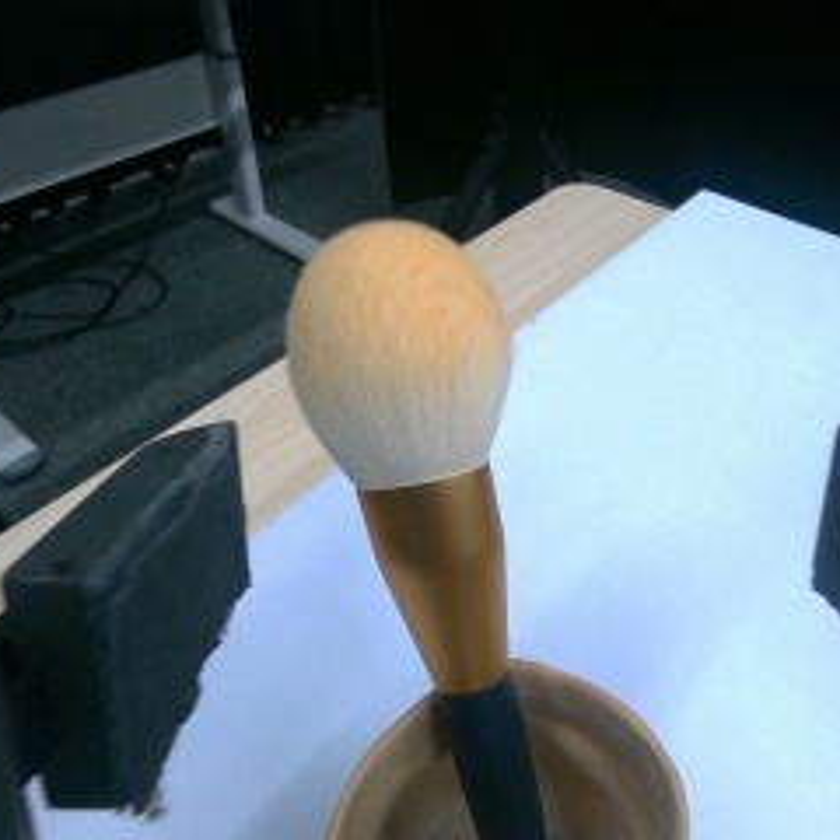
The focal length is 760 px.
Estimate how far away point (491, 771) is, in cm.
15.8
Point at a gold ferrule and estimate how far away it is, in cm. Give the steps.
Position in the image: (432, 519)
Edges: (393, 596), (503, 574)
Span in the image = √((503 - 393)² + (596 - 574)²) = 112 px
Real span ≈ 2.3 cm
Depth = focal length · real span / span in the image = 760 · 2.3 / 112 = 15.6 cm
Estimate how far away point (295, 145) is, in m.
2.15
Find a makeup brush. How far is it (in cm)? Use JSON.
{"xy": [397, 327], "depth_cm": 14.1}
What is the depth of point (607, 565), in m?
0.29
